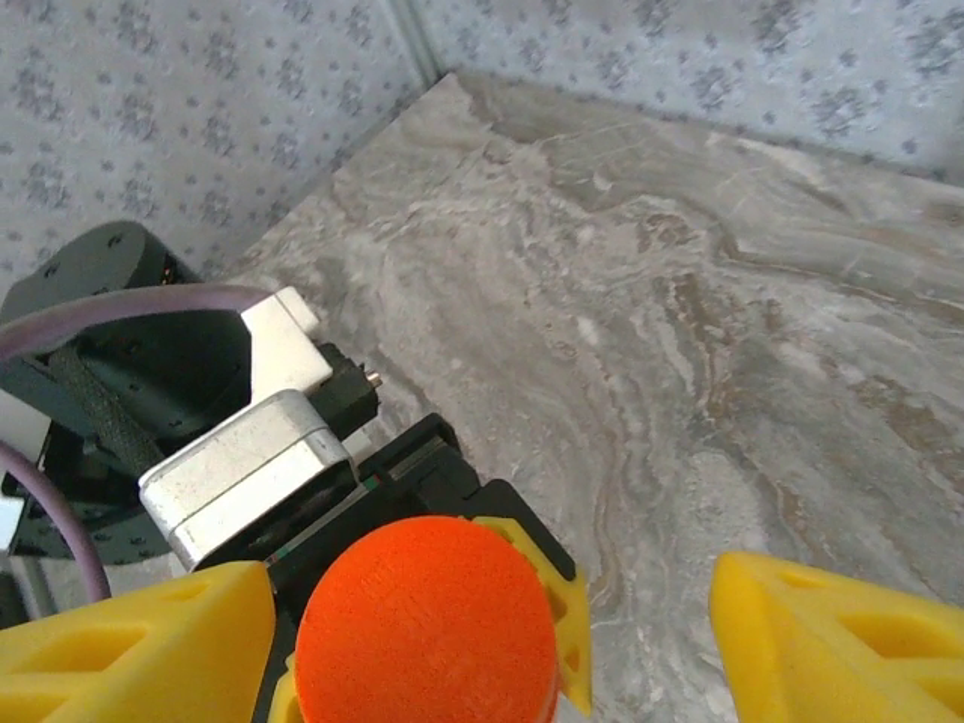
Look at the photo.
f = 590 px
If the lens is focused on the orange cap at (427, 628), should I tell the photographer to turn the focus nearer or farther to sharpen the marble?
Farther

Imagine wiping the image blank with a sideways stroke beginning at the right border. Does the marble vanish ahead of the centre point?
Yes

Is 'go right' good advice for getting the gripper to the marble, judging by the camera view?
Yes

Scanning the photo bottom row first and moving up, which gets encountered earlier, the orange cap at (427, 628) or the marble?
The orange cap

